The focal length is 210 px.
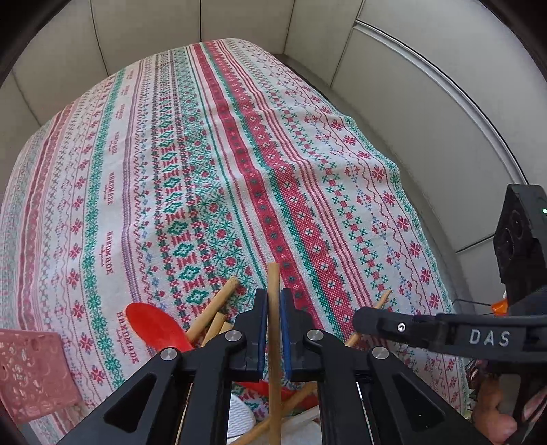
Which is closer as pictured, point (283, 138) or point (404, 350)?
point (404, 350)

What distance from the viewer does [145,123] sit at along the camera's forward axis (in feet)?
0.61

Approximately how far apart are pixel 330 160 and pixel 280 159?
46 millimetres

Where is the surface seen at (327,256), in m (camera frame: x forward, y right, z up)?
(0.159, 0.040, -0.012)

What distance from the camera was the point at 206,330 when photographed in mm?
129

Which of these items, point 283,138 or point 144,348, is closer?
point 144,348

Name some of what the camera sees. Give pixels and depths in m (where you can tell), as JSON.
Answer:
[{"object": "woven tablecloth", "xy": [212, 164], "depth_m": 0.177}, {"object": "single chopstick", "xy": [274, 291], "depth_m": 0.114}, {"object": "red spoon", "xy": [156, 325], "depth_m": 0.112}, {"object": "pink perforated basket", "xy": [31, 373]}]

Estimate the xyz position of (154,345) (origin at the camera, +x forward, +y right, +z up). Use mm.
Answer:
(109, -78, -68)

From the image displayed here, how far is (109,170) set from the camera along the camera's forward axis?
0.16 meters

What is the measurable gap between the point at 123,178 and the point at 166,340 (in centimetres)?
15.8

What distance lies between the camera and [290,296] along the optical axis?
4.31 inches

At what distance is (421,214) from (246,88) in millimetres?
622

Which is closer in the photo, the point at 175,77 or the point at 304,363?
the point at 304,363

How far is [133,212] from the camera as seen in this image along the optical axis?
0.15 metres

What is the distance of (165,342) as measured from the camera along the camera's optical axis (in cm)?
11.1

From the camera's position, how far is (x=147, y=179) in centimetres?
16.4

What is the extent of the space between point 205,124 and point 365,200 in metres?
0.18

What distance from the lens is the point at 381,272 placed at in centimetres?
16.1
